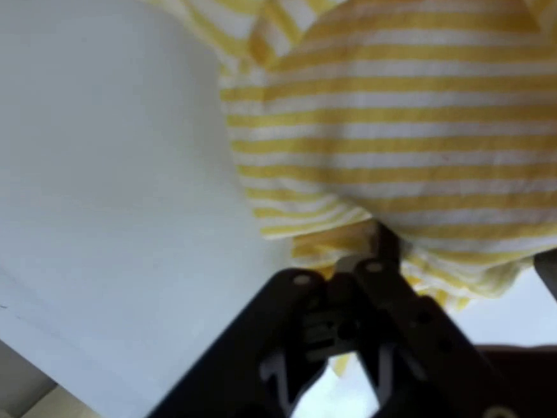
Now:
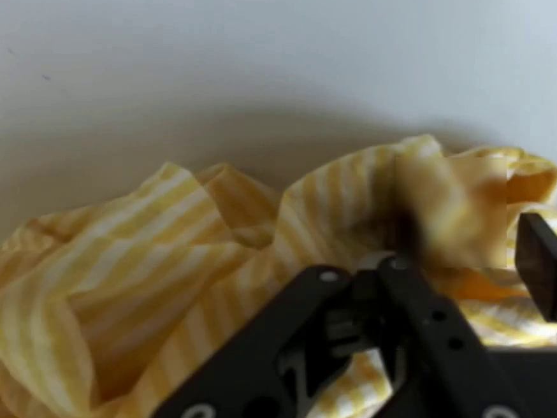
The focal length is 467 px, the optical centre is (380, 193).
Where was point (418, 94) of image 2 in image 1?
out of view
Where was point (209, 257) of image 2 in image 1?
out of view
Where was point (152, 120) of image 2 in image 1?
out of view
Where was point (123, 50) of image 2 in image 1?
out of view
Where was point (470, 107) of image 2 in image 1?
out of view
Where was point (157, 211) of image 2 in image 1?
out of view
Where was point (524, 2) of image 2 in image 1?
out of view
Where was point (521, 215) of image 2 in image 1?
moved
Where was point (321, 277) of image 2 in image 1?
on the gripper
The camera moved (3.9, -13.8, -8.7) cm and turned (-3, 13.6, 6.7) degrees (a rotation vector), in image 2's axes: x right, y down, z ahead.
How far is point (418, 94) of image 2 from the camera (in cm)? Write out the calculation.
Match in image 1: out of view, so can't triangulate
Depth by eye ≈ 18.7 cm
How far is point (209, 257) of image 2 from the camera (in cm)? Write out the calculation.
Match in image 1: out of view, so can't triangulate
Depth by eye ≈ 14.4 cm
